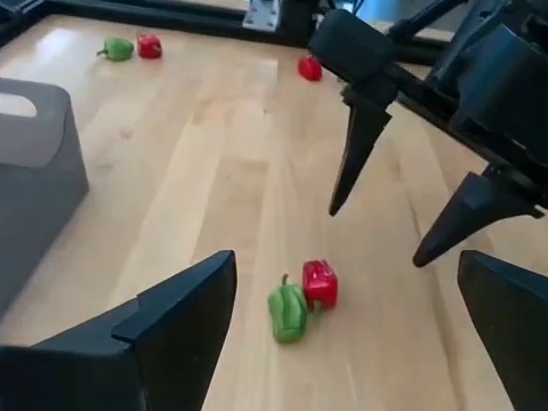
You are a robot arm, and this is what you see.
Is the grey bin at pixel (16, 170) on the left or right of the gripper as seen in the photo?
I'm going with left.

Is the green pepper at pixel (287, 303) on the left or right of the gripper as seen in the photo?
I'm going with left.

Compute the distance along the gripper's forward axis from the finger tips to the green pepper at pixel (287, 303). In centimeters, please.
I'd say 11.0 centimetres.

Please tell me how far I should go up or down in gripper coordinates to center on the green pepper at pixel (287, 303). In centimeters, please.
It's 8.5 centimetres down.

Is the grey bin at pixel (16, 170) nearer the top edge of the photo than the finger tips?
Yes.

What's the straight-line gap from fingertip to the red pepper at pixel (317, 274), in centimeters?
15.3 centimetres from the fingertips.

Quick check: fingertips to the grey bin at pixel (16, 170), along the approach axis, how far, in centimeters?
Looks like 21.1 centimetres.

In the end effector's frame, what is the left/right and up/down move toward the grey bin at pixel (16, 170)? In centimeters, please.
It's 26.9 centimetres left and 2.1 centimetres down in the gripper's frame.

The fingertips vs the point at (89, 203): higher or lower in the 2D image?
The fingertips are lower in the 2D image.

